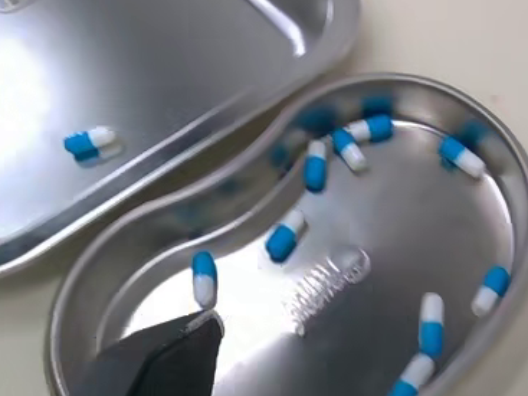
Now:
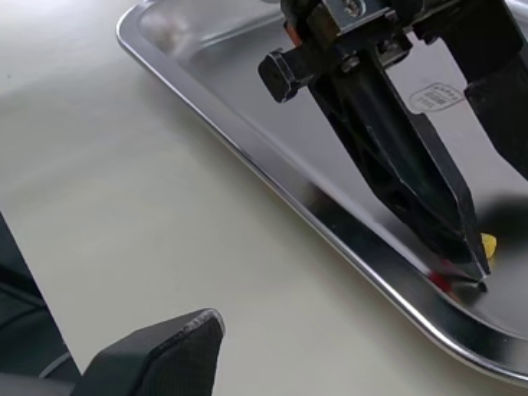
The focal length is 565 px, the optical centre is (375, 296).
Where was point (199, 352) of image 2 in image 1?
on the gripper
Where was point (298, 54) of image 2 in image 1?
out of view
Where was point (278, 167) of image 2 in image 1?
out of view
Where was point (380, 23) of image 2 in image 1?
out of view
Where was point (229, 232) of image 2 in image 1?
out of view
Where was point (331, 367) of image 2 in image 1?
out of view
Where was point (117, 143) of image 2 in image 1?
out of view
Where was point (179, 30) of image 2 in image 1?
out of view
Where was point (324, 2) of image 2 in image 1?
out of view
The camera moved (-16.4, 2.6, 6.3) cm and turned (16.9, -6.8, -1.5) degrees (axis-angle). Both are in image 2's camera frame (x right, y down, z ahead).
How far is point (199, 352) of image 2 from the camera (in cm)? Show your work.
In image 1: it moves with the camera, so can't triangulate
Depth ≈ 8.9 cm
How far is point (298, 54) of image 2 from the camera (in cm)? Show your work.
In image 1: out of view, so can't triangulate
Depth ≈ 16.3 cm
